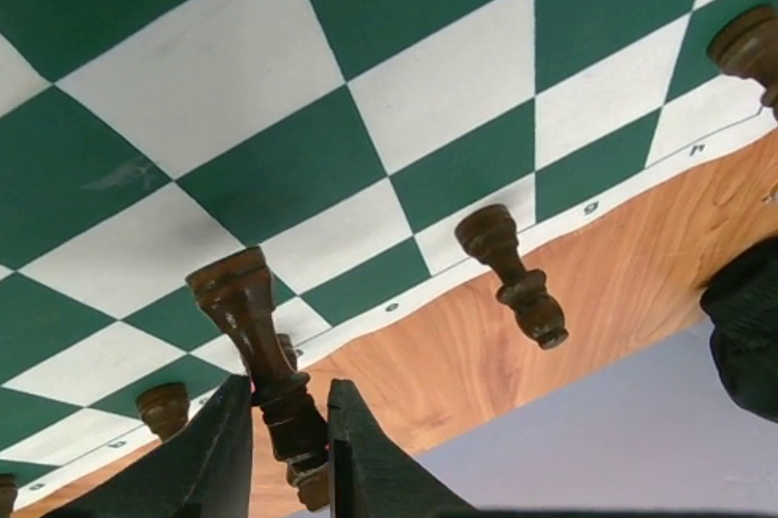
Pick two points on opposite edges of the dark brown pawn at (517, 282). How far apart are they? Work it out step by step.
Actual size ≈ 4.3 cm
Opposite edges: (475, 212), (555, 345)
Size in the image = √((555 - 475)² + (345 - 212)²) = 155 px
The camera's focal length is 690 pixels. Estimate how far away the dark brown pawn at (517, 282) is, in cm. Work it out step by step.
Depth = focal length · actual size / size in the image = 690 · 4.3 / 155 = 19.1 cm
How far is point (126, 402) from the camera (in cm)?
21.7
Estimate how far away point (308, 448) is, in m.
0.142
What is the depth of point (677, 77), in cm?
17.1
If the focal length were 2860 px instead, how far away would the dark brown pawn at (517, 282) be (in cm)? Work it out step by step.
Depth = focal length · actual size / size in the image = 2860 · 4.3 / 155 = 79.3 cm
